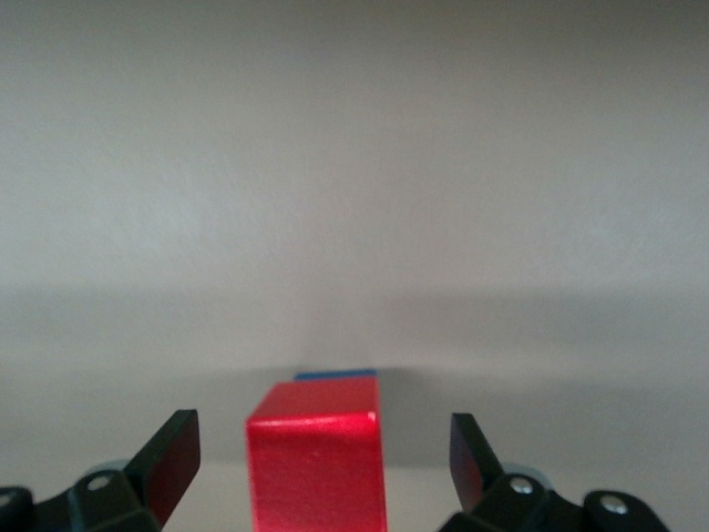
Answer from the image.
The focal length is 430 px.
- the red block located at (318, 468) z distance from camera (centimeters): 16.5
- nearer to lens (the spot at pixel (234, 422) / the spot at pixel (94, 515)): spot at pixel (94, 515)
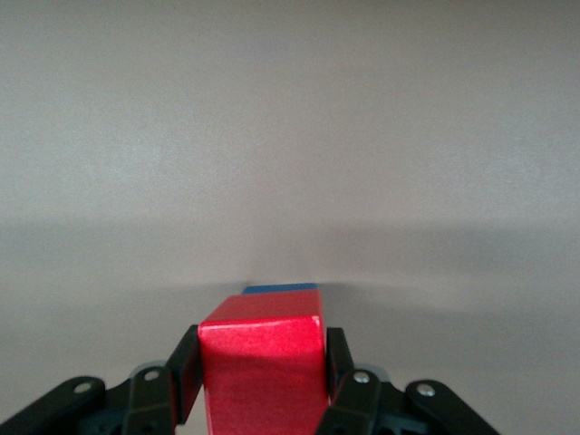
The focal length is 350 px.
- the red block located at (264, 375) z distance from camera (centimeters): 14.1
